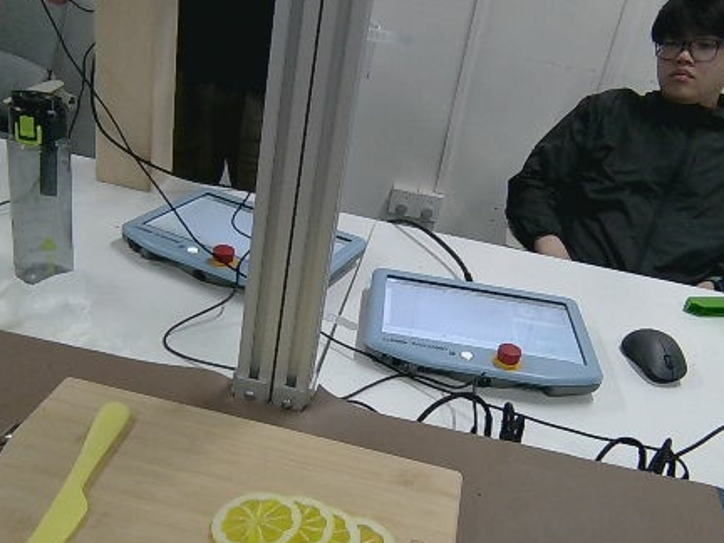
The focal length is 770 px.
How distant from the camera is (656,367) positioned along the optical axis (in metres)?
1.014

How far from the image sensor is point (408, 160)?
263.3 centimetres

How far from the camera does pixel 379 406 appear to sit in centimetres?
87.4

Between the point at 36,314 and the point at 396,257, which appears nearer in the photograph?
the point at 36,314

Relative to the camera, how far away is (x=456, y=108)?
251.4 centimetres

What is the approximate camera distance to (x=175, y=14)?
1.262 metres

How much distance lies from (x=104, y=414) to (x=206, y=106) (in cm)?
109.7

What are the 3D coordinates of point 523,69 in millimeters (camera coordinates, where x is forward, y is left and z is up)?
(2444, -505, 628)

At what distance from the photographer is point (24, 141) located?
2.952 ft

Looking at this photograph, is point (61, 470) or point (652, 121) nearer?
point (61, 470)

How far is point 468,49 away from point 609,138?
85.4 centimetres

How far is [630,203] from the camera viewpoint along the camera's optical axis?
164.3 cm

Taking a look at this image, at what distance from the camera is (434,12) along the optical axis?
2.418 meters

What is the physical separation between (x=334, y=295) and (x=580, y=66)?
5.365 feet

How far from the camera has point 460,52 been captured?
245.3cm

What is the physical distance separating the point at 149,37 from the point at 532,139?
1.587 m

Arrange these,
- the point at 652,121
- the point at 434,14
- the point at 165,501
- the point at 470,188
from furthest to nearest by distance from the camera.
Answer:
the point at 470,188
the point at 434,14
the point at 652,121
the point at 165,501

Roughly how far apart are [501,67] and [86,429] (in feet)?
6.949

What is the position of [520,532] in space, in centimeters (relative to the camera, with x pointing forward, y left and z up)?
(57.6, -12.1, -19.9)

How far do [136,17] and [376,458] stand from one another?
2.847 feet

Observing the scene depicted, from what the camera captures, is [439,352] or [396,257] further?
[396,257]

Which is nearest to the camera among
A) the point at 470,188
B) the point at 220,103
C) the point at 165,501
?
the point at 165,501

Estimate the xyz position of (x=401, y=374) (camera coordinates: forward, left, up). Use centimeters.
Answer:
(93.7, -4.8, -12.6)
